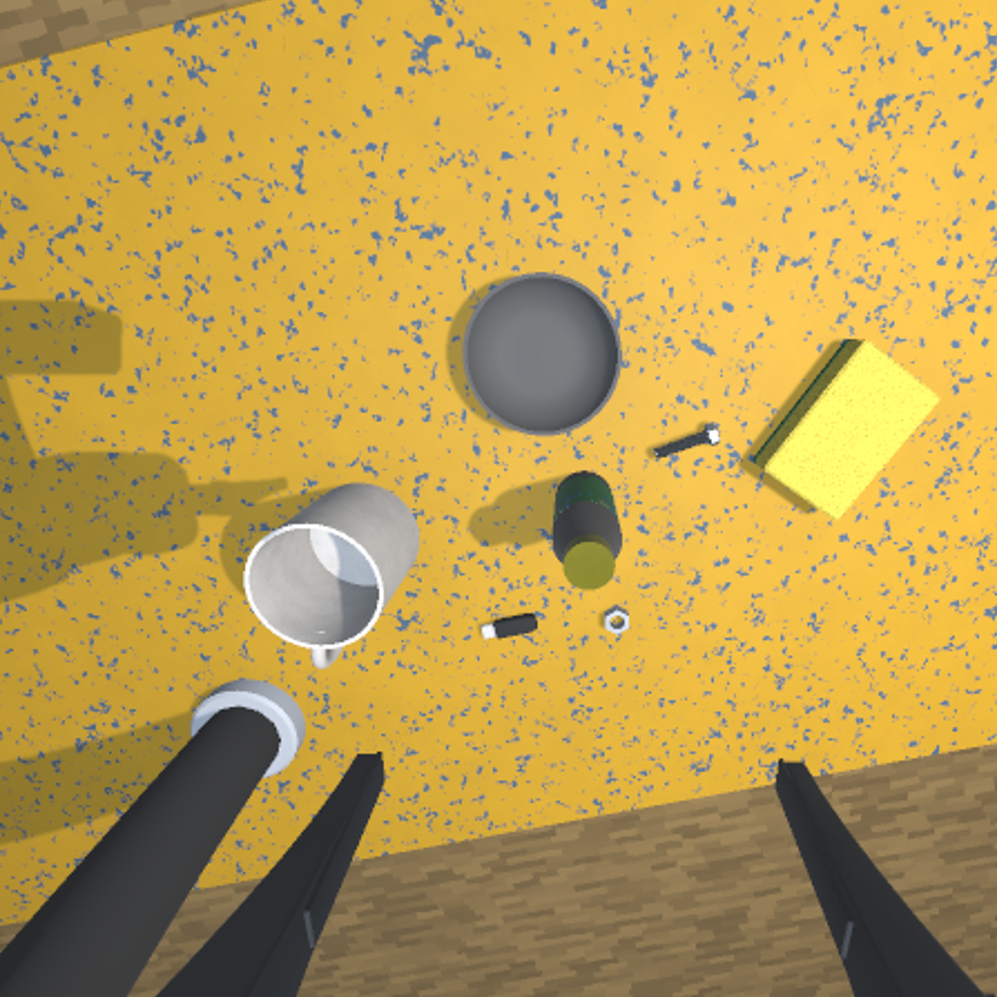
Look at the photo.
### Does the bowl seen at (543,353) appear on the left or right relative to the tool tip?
left

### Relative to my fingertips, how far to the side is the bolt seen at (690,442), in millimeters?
79 mm right

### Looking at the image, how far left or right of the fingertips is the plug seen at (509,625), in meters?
0.062 m left

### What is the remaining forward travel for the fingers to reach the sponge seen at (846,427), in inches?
about 13.5 in

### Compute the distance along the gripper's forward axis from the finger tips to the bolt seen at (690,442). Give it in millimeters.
about 359 mm

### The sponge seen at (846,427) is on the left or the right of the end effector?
right

